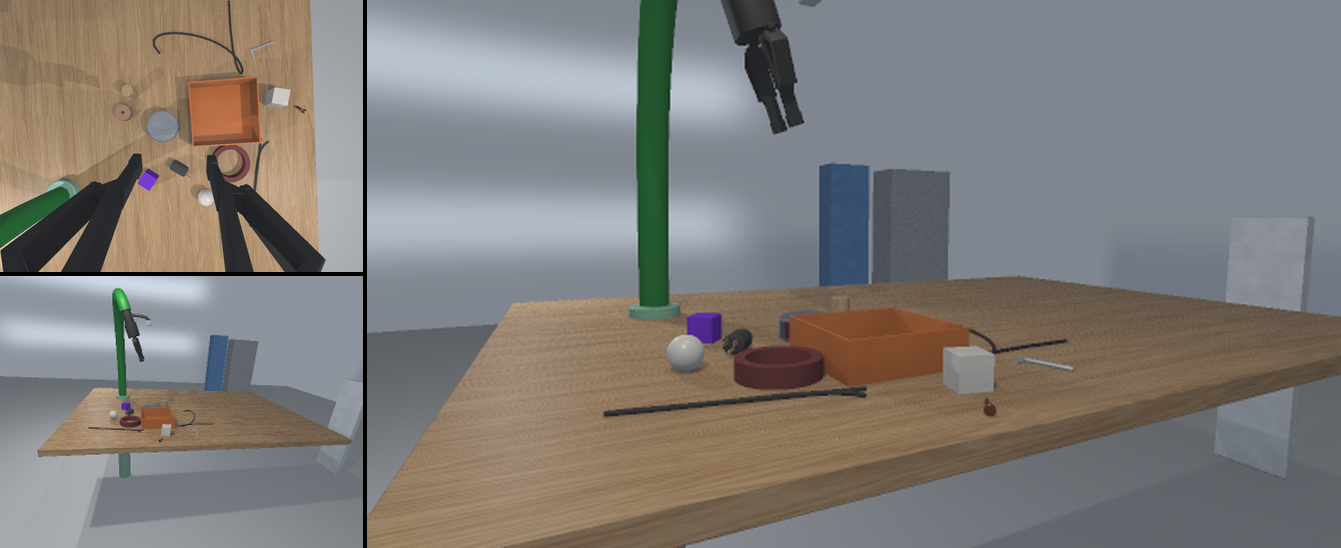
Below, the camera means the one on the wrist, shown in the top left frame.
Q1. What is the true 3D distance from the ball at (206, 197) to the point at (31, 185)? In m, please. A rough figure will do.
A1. It comes to 0.51 metres.

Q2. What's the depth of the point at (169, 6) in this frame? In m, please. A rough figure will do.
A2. Close to 0.46 metres.

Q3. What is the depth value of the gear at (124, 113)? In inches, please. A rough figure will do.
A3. Maybe 19 inches.

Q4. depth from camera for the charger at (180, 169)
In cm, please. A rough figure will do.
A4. Its depth is about 44 centimetres.

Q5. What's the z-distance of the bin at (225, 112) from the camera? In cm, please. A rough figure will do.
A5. The bin at (225, 112) sits about 46 centimetres away.

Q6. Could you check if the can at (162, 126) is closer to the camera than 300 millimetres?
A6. No

